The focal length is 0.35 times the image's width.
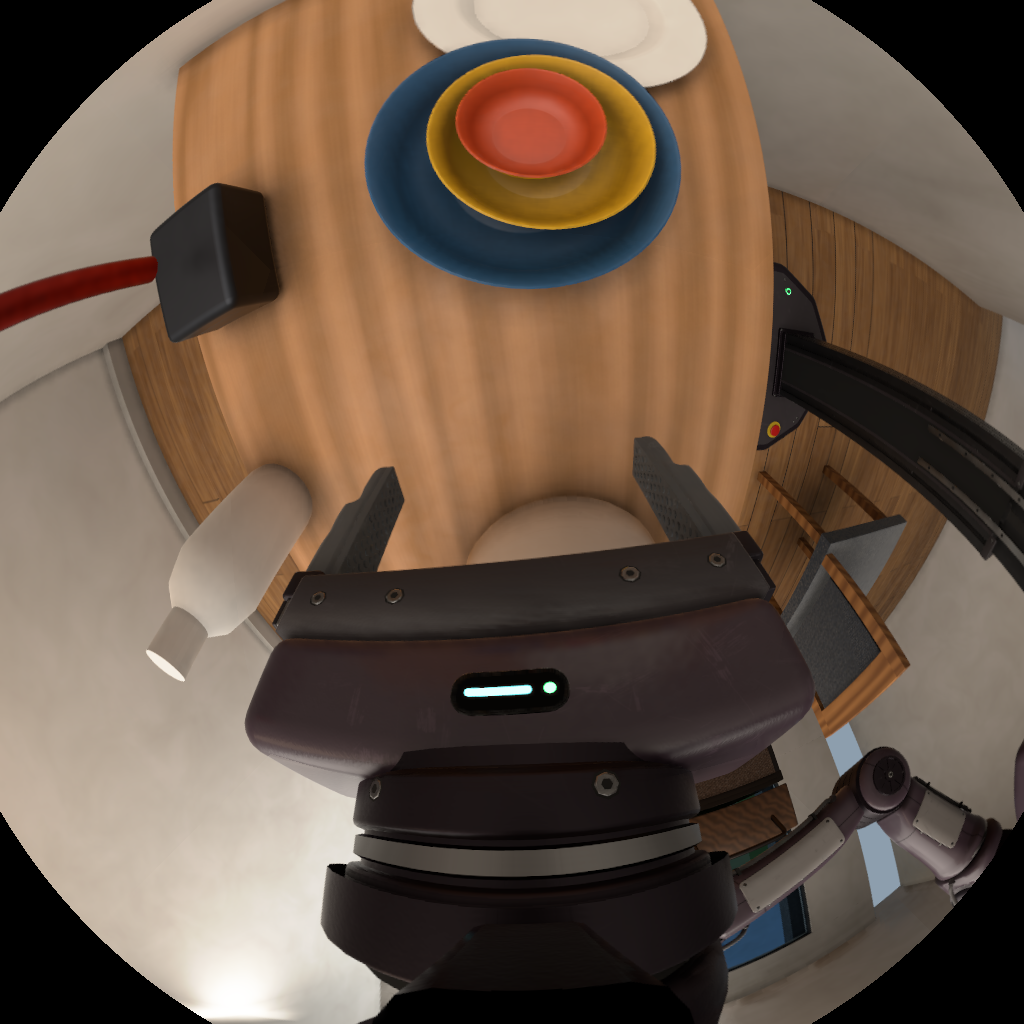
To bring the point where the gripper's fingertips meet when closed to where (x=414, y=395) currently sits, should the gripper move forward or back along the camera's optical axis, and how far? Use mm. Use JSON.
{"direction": "forward", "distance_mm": 97}

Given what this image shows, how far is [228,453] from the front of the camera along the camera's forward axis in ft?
3.440

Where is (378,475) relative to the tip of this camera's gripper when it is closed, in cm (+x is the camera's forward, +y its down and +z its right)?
(-1.0, 0.4, -6.1)

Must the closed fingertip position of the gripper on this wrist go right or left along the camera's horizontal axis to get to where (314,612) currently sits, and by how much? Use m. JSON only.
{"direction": "left", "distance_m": 0.047}

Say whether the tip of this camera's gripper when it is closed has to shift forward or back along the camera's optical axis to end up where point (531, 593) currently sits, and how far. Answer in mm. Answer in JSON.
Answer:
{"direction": "back", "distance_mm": 93}

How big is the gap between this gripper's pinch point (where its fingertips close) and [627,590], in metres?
0.104

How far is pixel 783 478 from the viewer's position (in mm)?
1154

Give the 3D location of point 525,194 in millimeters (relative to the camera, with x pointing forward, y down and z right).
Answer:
(165, -203, 9)

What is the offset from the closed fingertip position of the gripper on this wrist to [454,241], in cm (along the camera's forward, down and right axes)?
(1.7, -15.2, -3.8)

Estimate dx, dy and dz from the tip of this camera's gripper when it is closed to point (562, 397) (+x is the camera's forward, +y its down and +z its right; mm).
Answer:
(100, -68, 38)

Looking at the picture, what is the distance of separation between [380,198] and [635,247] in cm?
14.8

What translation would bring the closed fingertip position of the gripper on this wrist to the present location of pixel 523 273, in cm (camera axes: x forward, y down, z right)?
(1.9, -12.3, 0.6)

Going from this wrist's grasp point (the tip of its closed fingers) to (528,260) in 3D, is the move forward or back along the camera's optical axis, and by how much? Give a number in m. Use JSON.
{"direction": "forward", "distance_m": 0.027}

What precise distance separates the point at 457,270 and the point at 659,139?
15.5 centimetres

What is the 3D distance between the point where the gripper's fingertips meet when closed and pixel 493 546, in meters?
0.135

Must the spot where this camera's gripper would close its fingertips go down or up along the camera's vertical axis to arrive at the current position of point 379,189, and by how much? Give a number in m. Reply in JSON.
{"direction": "up", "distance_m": 0.163}

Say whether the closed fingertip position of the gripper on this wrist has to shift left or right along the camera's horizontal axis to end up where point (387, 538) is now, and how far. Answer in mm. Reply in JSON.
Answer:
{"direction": "left", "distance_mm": 53}

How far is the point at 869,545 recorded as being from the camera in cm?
75.4

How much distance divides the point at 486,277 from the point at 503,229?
5.8 cm

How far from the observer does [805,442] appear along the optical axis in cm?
105.8
